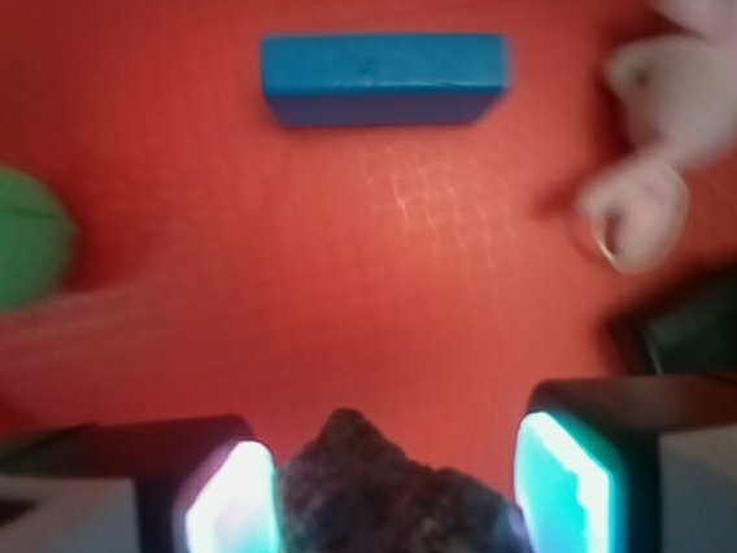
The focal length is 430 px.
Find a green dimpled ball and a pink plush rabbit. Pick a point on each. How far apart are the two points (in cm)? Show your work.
Green dimpled ball: at (35, 225), depth ≈ 10.4 cm
Pink plush rabbit: at (696, 86), depth ≈ 10.5 cm
Difference in the image plane ≈ 17.5 cm
Depth difference = 10.5 - 10.4 = 0.1 cm
Distance = sqrt(difference in the image plane^2 + depth difference^2) = sqrt(17.5^2 + 0.1^2) = 17.5 cm
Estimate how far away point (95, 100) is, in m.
0.126
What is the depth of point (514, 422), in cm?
14.4
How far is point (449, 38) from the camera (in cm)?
10.3
